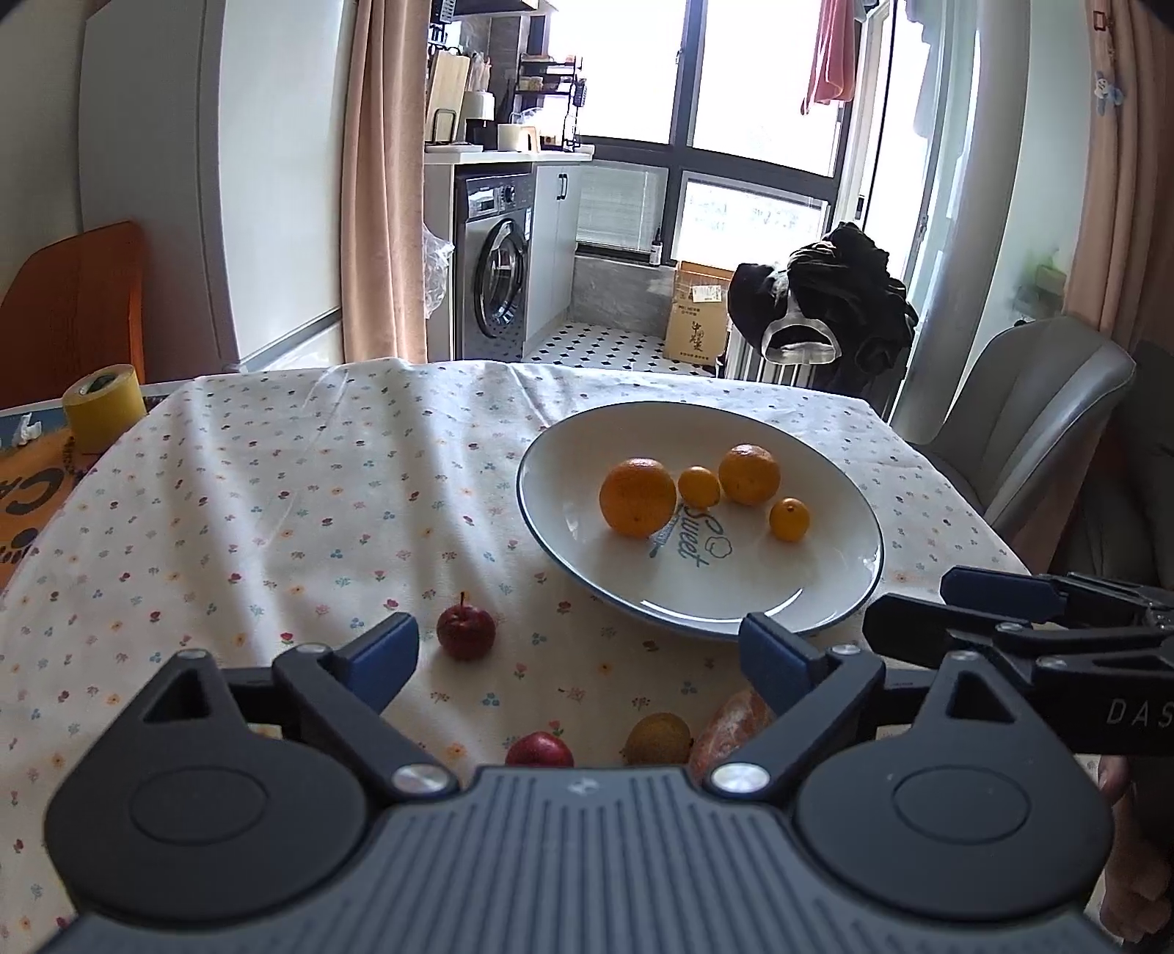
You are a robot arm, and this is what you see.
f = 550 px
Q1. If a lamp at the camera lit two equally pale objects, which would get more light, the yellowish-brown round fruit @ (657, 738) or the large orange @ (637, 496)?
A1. the yellowish-brown round fruit

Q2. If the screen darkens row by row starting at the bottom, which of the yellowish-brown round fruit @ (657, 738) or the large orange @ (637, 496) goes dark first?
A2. the yellowish-brown round fruit

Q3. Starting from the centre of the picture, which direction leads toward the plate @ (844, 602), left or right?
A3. right

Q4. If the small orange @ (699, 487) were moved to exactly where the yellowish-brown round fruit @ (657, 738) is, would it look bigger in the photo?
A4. yes

